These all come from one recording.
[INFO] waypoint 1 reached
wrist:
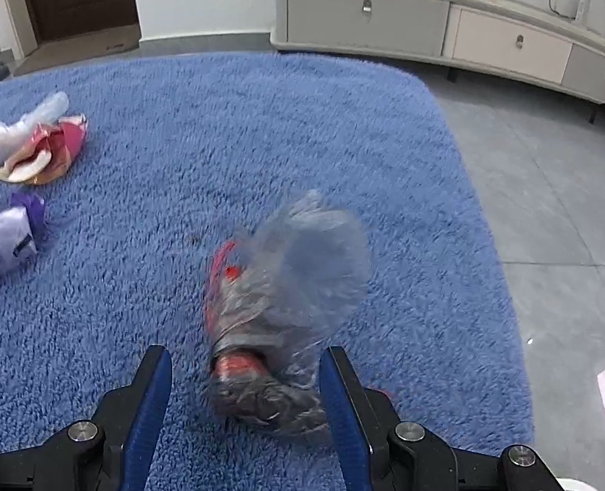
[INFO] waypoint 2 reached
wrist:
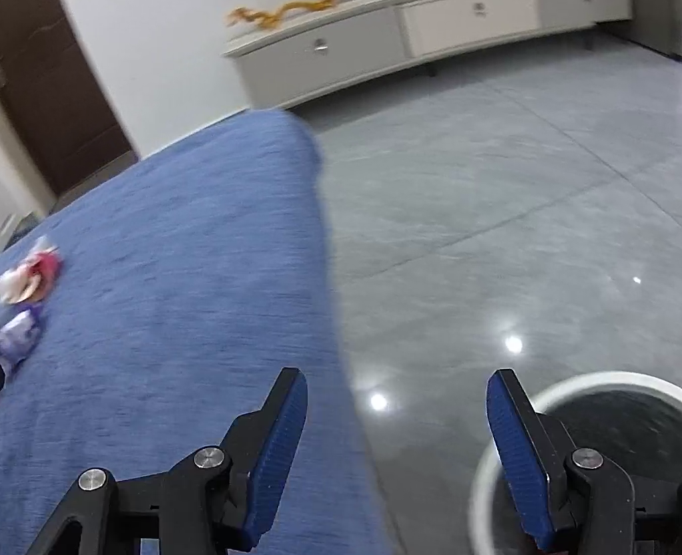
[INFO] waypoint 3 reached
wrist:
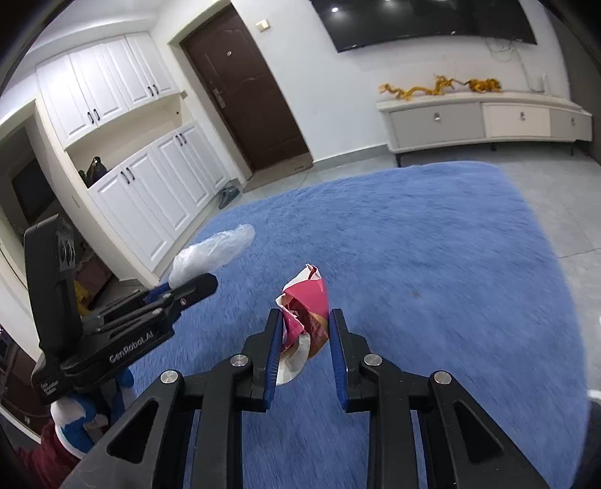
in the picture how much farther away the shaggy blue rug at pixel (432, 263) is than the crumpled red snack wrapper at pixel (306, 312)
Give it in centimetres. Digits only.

6.9

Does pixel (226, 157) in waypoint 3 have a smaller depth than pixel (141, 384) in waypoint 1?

no

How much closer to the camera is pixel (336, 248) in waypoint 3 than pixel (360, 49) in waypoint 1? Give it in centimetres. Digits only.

105.2

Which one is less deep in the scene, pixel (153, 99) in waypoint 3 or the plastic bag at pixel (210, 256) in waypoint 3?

plastic bag at pixel (210, 256) in waypoint 3

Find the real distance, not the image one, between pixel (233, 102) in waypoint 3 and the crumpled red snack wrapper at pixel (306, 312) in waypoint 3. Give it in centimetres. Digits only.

268.0

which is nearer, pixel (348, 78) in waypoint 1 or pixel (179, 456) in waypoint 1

pixel (179, 456) in waypoint 1

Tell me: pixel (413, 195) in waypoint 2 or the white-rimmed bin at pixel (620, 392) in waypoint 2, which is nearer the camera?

white-rimmed bin at pixel (620, 392) in waypoint 2

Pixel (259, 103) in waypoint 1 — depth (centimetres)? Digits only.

27.1

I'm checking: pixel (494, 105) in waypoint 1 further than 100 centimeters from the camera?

yes

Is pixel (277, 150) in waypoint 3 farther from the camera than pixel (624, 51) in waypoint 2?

yes

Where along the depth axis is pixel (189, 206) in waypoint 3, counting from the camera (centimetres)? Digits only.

198.3

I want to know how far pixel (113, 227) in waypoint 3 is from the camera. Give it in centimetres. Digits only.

126.4

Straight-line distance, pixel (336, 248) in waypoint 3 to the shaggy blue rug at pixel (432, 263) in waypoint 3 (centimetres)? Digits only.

10.6

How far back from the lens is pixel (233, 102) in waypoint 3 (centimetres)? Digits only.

203.6

